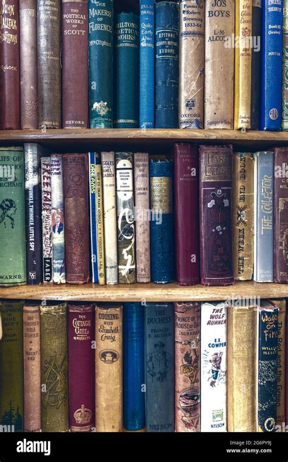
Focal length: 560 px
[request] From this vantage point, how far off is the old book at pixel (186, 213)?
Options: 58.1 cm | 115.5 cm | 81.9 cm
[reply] 81.9 cm
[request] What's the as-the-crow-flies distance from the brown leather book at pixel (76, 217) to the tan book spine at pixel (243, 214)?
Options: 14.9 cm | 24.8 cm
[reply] 24.8 cm
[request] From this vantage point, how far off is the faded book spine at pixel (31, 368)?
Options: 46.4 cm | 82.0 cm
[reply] 82.0 cm
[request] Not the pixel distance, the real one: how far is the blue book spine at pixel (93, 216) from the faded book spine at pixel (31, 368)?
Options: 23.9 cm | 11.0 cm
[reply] 23.9 cm
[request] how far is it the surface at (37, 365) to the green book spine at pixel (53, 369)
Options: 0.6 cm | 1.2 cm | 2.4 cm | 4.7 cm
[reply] 2.4 cm
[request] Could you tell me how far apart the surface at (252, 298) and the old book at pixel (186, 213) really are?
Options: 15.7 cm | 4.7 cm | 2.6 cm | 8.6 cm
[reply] 15.7 cm
